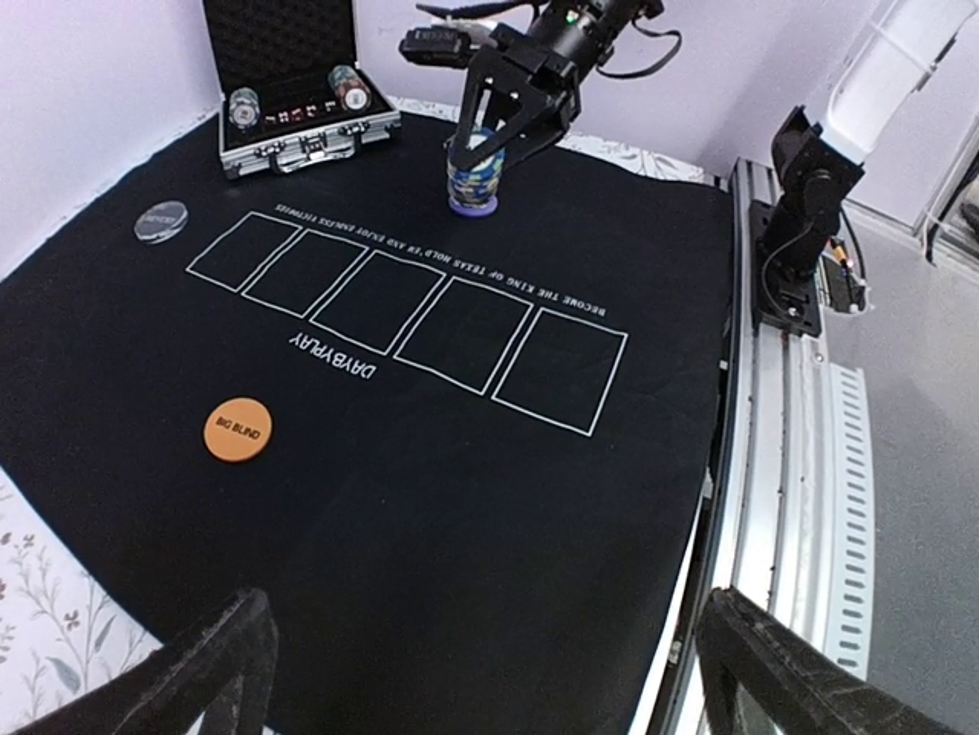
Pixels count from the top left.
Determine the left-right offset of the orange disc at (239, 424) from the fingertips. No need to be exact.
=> Left: 7 in
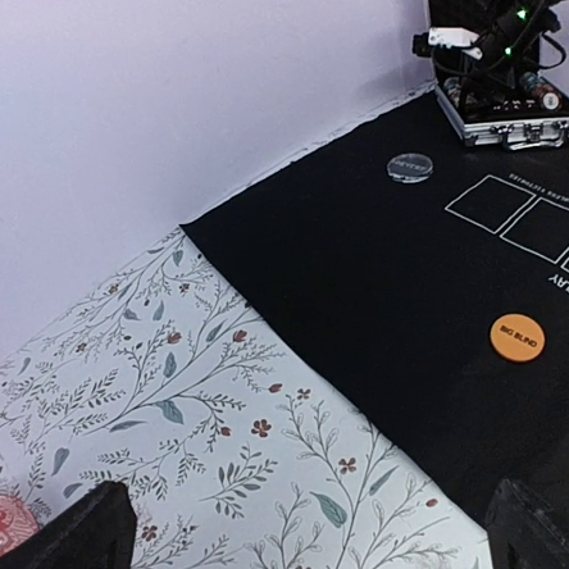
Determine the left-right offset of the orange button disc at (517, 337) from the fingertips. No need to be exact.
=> Right: 7 in
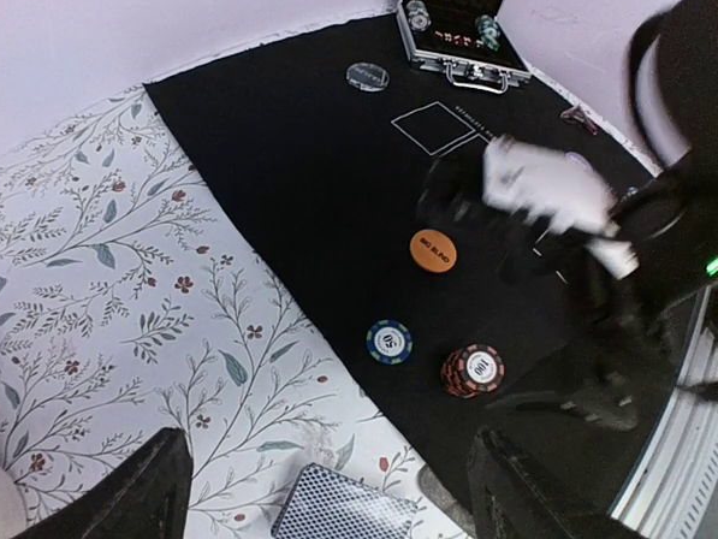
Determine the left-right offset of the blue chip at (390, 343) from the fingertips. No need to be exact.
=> Right: 2 in
